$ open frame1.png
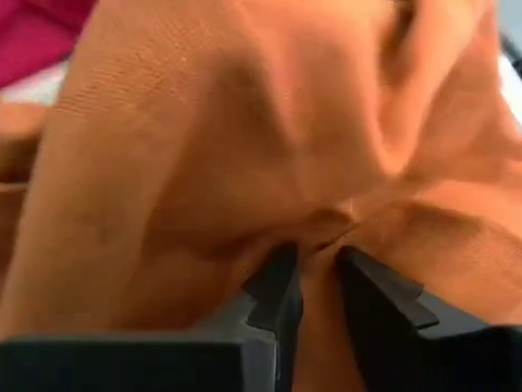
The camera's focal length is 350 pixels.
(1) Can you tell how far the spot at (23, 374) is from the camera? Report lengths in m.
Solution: Around 0.038 m.
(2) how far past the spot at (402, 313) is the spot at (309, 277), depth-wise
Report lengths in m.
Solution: Around 0.039 m.
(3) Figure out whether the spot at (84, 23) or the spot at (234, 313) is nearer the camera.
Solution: The spot at (234, 313).
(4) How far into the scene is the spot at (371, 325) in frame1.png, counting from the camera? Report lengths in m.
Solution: Around 0.074 m.
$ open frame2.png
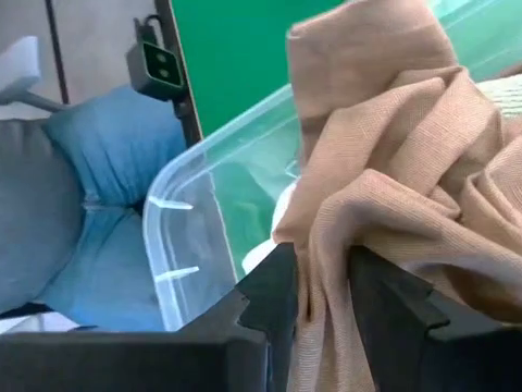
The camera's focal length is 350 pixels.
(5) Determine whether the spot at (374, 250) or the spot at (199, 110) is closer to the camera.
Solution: The spot at (374, 250).
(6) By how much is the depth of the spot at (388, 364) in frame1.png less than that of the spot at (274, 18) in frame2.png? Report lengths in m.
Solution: 0.250 m.
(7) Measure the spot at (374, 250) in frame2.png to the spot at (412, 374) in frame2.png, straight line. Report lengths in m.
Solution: Around 0.041 m.
